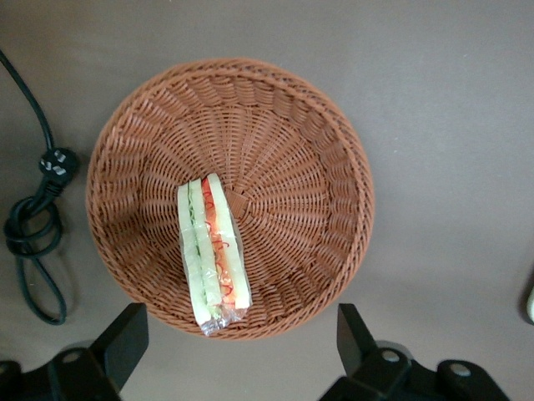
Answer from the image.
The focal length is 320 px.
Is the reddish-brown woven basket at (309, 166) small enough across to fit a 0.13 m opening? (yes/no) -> No
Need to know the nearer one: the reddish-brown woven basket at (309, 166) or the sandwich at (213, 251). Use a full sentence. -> Between the sandwich at (213, 251) and the reddish-brown woven basket at (309, 166), the nearer to the camera turns out to be the sandwich.
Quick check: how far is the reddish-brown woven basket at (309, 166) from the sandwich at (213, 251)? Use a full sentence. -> The estimated distance from the sandwich at (213, 251) to the reddish-brown woven basket at (309, 166) is 5.6 in.
